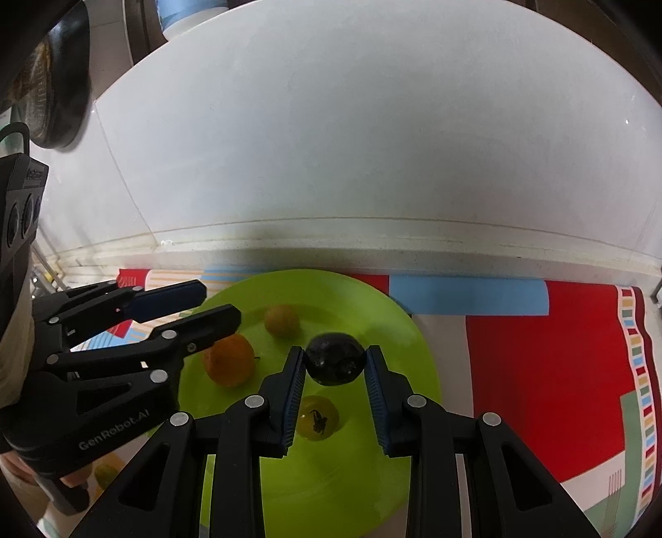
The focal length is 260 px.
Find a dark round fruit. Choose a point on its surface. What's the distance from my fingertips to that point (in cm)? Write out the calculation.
Where the fingertips would meet: pixel (336, 354), depth: about 12.9 cm
Dark round fruit: pixel (334, 359), depth: about 11.0 cm
Forward = object depth - fingertip depth = 11.0 - 12.9 = -1.9 cm
Right of the fingertips: about -0.1 cm
Down from the fingertips: about -0.3 cm
Total distance = sqrt(forward^2 + right^2 + down^2) = sqrt((-1.9)^2 + (-0.1)^2 + (-0.3)^2) = 1.9 cm
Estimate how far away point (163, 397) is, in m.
0.067
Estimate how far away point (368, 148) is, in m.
0.156
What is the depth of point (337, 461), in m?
0.131
